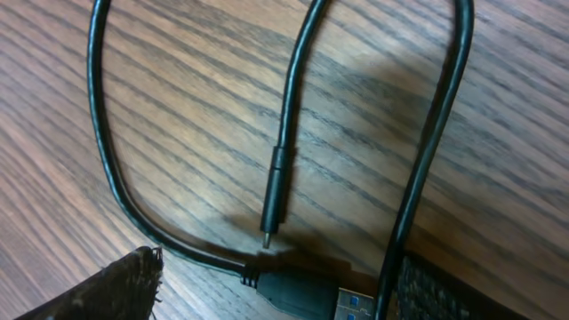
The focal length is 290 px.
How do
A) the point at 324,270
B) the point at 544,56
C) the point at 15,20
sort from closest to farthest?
the point at 544,56
the point at 324,270
the point at 15,20

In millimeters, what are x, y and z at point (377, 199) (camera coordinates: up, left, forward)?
(-14, -33, 98)

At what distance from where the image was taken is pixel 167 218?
12.7 cm

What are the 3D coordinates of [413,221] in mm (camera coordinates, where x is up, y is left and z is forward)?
(-21, -44, 96)

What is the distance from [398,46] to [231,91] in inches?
2.38

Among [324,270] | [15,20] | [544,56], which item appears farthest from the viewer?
[15,20]

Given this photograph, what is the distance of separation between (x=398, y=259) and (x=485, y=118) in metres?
0.05

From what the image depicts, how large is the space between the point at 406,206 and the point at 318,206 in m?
0.03

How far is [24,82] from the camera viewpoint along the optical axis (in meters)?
0.15

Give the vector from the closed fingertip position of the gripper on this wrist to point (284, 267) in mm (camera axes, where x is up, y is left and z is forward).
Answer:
(-7, -1, 16)

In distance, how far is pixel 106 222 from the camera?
139 millimetres

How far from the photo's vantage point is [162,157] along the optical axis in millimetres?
124

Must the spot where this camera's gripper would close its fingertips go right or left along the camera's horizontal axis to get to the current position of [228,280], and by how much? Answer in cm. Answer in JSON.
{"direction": "left", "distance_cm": 2.2}

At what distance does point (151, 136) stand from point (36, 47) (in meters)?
0.08

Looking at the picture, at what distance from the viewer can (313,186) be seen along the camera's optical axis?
0.344 ft

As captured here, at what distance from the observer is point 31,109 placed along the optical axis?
14.6cm

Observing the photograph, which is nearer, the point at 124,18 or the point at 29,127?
the point at 124,18

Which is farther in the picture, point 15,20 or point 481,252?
point 15,20

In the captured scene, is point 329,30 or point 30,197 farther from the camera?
point 30,197

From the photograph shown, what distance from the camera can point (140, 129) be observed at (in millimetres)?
126

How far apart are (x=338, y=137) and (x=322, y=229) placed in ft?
0.11

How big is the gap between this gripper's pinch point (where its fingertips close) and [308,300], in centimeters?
2.0

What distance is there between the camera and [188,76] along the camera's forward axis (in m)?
0.12

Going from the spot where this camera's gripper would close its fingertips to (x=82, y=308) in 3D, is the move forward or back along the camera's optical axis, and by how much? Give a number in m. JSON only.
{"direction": "back", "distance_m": 0.036}

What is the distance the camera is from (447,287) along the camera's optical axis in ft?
0.22

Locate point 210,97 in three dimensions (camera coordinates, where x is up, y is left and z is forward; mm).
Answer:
(24, 28, 114)

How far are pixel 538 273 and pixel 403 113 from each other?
0.206 feet
